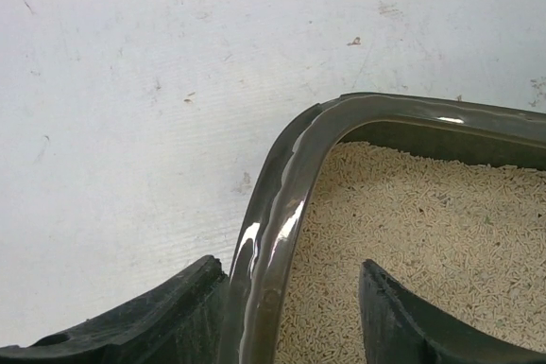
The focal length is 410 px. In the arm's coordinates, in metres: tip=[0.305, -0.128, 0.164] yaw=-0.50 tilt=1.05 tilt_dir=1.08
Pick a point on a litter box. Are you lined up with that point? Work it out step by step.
Litter box: at (473, 133)
Spot straight below the gripper: (294, 270)
Offset right in the image ≈ 0.101 m
Offset up in the image ≈ 0.080 m
Image right, in the arm's axes = (cos(yaw), sin(yaw)) = (cos(-0.50), sin(-0.50)) = (0.878, -0.479)
Image up, in the arm's axes = (-sin(yaw), cos(yaw)) = (0.479, 0.878)
Move = offset right · image right + offset up · image up = 0.101 · (0.878, -0.479) + 0.080 · (0.479, 0.878) = (0.127, 0.022) m
Goal = tip + move = (0.305, -0.128) + (0.127, 0.022) = (0.432, -0.106) m
Distance to move = √(0.127² + 0.022²) = 0.129 m
Lined up (within 0.02 m)? 0.129 ≥ 0.02, so no
